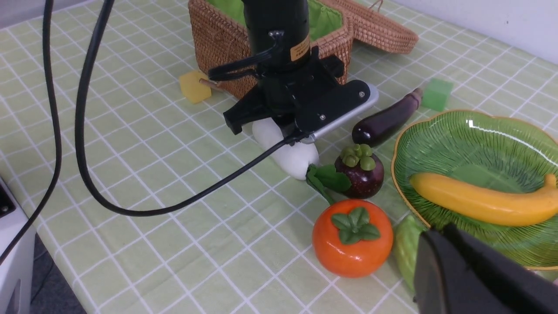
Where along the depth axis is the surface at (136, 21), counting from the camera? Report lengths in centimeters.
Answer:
81.5
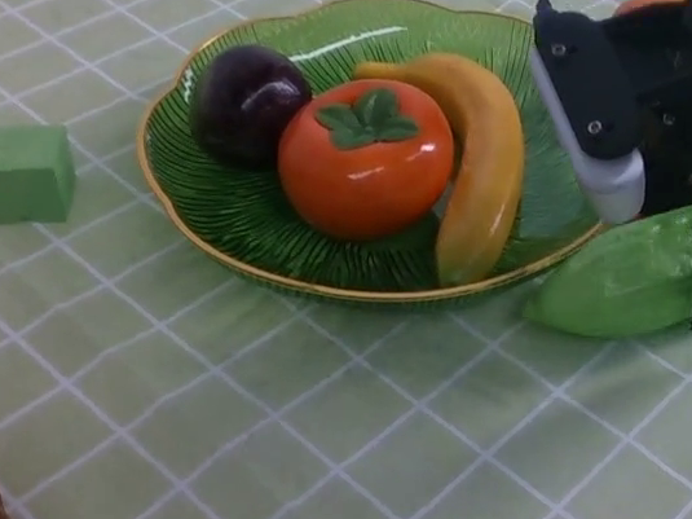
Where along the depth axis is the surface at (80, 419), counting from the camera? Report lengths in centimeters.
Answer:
52.5
